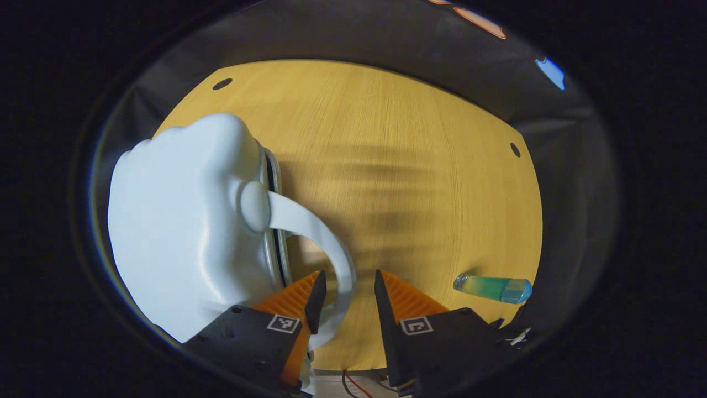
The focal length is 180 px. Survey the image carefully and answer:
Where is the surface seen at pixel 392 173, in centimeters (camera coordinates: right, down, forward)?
(5.4, -4.5, 23.8)

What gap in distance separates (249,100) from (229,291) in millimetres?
339

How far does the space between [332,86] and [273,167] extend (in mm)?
252

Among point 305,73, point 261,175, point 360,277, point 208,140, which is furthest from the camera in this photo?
point 305,73

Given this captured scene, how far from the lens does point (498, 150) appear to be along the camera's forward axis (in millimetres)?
305

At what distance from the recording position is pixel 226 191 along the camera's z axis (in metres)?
0.078

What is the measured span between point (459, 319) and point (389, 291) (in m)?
0.057

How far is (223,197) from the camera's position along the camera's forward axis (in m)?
0.076

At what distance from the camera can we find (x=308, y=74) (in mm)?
265

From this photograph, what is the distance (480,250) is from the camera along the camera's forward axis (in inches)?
9.20

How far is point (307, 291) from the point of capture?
100mm

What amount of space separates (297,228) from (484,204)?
1.016ft

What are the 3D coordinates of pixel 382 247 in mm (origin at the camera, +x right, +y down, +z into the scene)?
(36, 64, 212)

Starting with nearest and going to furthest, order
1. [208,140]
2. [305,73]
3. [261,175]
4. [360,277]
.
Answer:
[208,140] < [261,175] < [360,277] < [305,73]

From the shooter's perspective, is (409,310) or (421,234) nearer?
(409,310)

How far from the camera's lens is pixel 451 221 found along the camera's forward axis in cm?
23.6

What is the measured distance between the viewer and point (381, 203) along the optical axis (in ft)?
0.738

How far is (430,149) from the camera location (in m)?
0.260

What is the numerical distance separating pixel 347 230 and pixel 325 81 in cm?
31.2

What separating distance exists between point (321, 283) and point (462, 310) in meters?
0.097

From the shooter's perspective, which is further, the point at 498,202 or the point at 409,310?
the point at 498,202

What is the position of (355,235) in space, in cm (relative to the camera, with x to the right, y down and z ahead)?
(0.3, 4.6, 21.0)

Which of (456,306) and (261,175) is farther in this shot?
(456,306)
